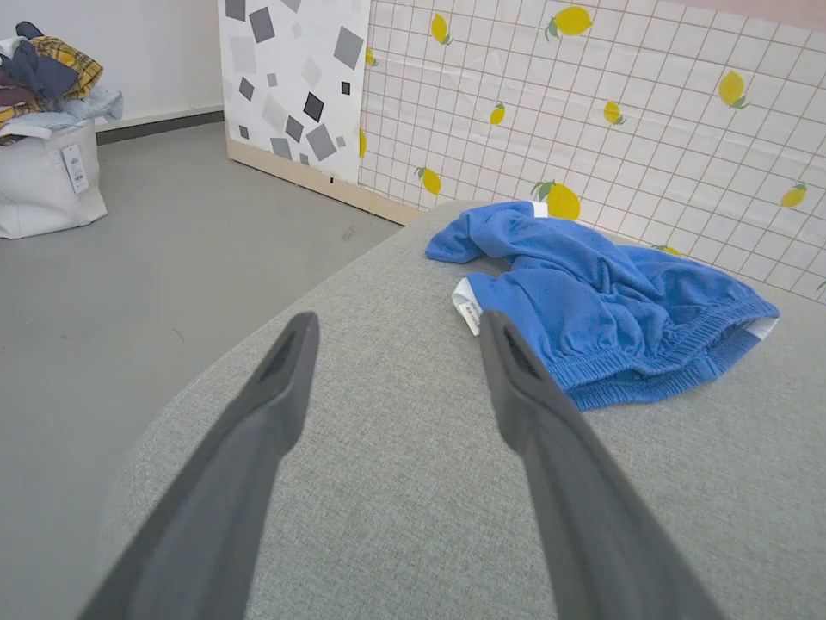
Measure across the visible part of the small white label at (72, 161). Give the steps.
Actual size ≈ 10.8 cm
Endpoints: (68, 145), (81, 191)
Size in pixels = √((81 − 68)² + (191 − 145)²) = 48 px
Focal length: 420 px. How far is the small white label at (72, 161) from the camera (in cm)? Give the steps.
Distance from the camera = focal length × actual size ÷ size in pixels = 420 × 10.8 ÷ 48 = 94.5 cm
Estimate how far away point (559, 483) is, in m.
0.07
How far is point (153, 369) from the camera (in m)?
0.73
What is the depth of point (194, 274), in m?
0.96
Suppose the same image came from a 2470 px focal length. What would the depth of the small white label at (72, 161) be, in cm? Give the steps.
Distance from the camera = focal length × actual size ÷ size in pixels = 2470 × 10.8 ÷ 48 = 555.8 cm
